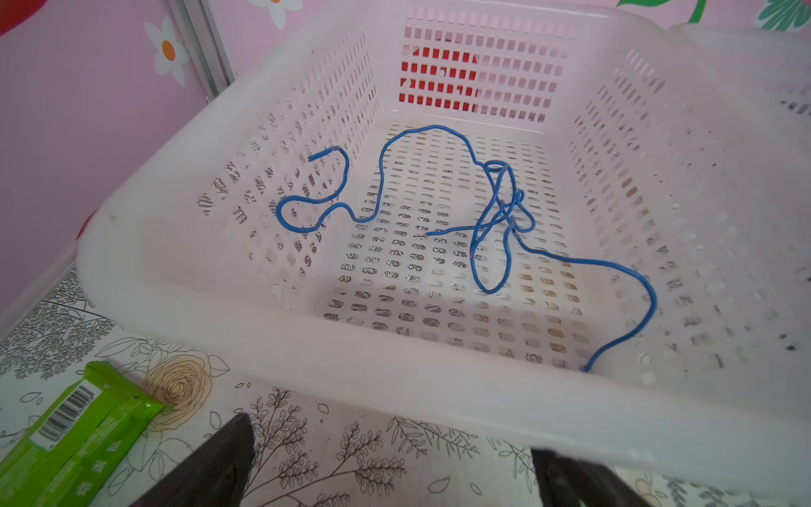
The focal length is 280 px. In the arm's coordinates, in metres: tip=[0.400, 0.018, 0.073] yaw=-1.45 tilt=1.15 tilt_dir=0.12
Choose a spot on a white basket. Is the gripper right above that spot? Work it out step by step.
White basket: at (660, 187)
Where the gripper would land: (391, 430)
Error right in the picture ≈ 0.168 m
Error up in the picture ≈ 0.127 m
Picture right, in the arm's axes = (cos(yaw), sin(yaw)) = (cos(-1.45), sin(-1.45)) = (0.121, -0.993)
Picture up, in the arm's axes = (-sin(yaw), cos(yaw)) = (0.993, 0.121)
Move = error right × picture right + error up × picture up = 0.168 × (0.121, -0.993) + 0.127 × (0.993, 0.121) = (0.146, -0.151) m
Goal = tip + move = (0.400, 0.018) + (0.146, -0.151) = (0.546, -0.133) m
Distance to move = √(0.146² + (-0.151)²) = 0.210 m
Lined up (within 0.02 m)? 0.210 ≥ 0.02, so no
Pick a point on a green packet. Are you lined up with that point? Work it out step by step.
Green packet: at (85, 423)
Where the gripper would land: (391, 430)
Error right in the picture ≈ -0.144 m
Error up in the picture ≈ 0.011 m
Picture right, in the arm's axes = (cos(yaw), sin(yaw)) = (cos(-1.45), sin(-1.45)) = (0.121, -0.993)
Picture up, in the arm's axes = (-sin(yaw), cos(yaw)) = (0.993, 0.121)
Move = error right × picture right + error up × picture up = -0.144 × (0.121, -0.993) + 0.011 × (0.993, 0.121) = (-0.007, 0.144) m
Goal = tip + move = (0.400, 0.018) + (-0.007, 0.144) = (0.393, 0.162) m
Distance to move = √((-0.007)² + 0.144²) = 0.144 m
Lined up (within 0.02 m)? 0.144 ≥ 0.02, so no
